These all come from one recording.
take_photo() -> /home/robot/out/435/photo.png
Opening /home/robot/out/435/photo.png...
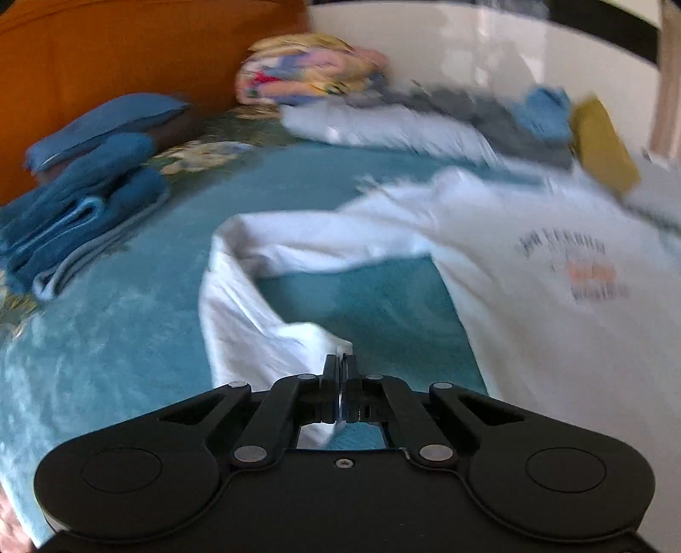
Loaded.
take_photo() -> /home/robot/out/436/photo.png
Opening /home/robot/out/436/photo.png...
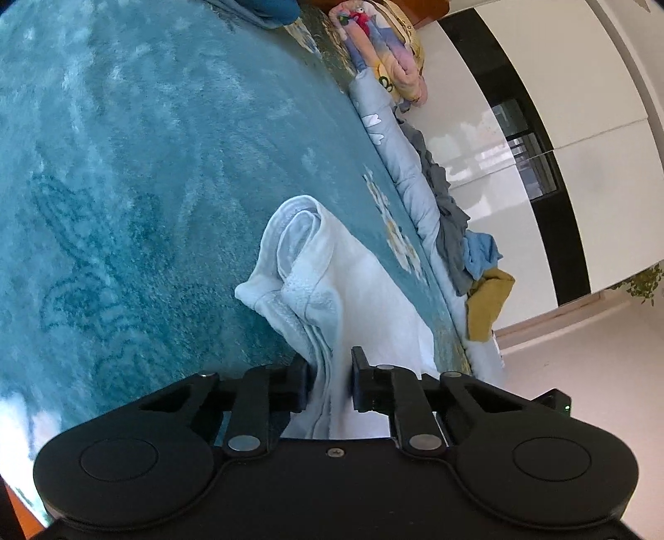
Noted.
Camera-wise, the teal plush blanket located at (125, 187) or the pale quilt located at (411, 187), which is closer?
That would be the teal plush blanket.

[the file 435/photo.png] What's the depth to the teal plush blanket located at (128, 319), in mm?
Roughly 215 millimetres.

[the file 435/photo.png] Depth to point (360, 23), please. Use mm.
Depth: 1398 millimetres.

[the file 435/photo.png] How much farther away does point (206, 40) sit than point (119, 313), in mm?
It's 568 millimetres farther away.

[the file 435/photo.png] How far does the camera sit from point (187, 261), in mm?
Approximately 281 millimetres.

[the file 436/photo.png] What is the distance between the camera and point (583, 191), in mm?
About 1490 millimetres from the camera.

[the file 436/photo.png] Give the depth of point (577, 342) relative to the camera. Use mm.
Somewhere near 2729 millimetres.

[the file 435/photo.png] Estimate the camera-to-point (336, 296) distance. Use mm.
Roughly 238 millimetres from the viewpoint.

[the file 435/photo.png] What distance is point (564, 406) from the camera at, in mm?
142 millimetres.

